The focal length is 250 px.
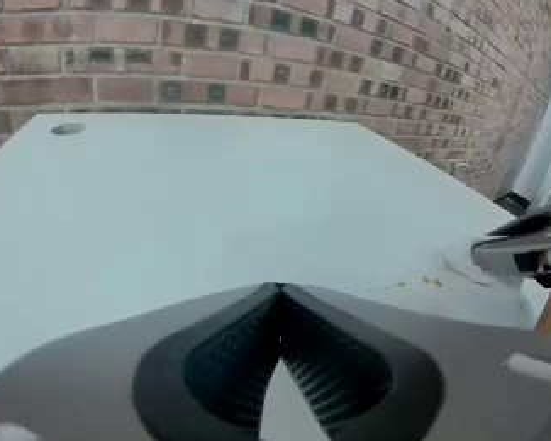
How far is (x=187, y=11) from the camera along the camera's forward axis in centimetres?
36.4

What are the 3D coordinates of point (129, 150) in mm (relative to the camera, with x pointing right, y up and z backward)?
(-212, 94, -329)

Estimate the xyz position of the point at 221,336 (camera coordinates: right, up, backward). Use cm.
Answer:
(-1.6, -3.6, -7.7)

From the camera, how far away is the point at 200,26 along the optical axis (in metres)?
0.394

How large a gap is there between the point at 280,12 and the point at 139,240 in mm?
530

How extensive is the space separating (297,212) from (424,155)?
98.7 cm

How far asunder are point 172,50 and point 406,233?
51.4 cm

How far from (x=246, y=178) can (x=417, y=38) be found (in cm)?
76.5

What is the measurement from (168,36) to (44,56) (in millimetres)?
247

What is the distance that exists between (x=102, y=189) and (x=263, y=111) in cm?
43.3

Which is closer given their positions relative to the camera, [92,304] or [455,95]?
[92,304]

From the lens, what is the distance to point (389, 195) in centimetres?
36.3

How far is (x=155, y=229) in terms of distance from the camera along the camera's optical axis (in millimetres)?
226

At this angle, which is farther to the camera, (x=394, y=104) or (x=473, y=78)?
(x=473, y=78)

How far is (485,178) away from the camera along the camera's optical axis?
1.601 metres

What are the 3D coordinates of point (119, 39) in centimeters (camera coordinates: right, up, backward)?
(-29.7, 32.1, -35.0)

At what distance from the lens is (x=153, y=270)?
19.3 centimetres

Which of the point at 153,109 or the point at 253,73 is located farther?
the point at 253,73

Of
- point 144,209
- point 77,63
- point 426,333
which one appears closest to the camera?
point 426,333

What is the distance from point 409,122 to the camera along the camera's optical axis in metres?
0.829

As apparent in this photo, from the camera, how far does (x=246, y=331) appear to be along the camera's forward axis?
91mm

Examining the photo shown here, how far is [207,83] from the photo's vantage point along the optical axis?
47.8cm

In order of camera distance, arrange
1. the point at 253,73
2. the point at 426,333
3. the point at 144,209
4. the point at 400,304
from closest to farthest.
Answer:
the point at 426,333
the point at 400,304
the point at 144,209
the point at 253,73
